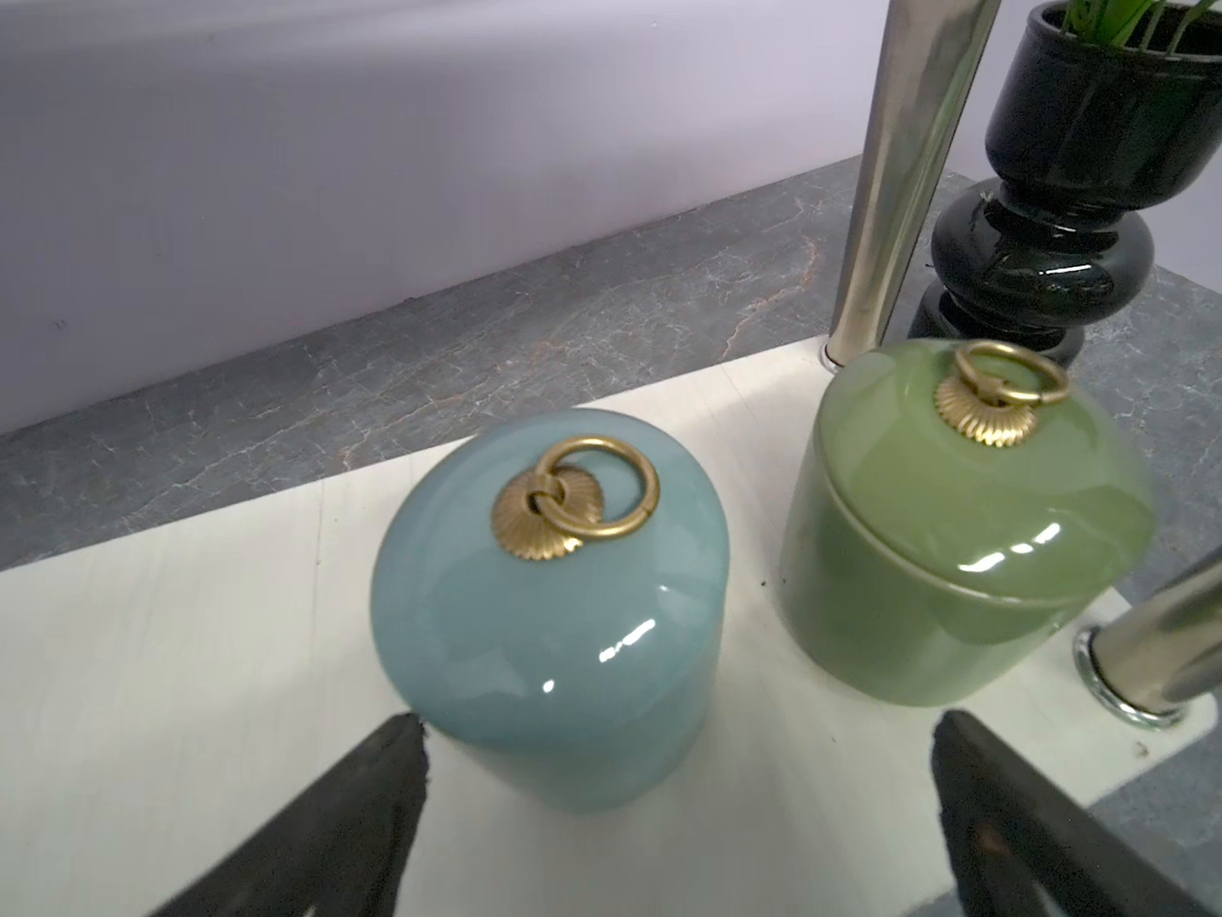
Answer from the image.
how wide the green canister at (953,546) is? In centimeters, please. 9.8 cm
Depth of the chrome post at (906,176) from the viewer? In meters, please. 0.195 m
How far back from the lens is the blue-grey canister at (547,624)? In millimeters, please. 92 mm
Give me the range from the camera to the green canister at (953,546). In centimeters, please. 10.8 cm
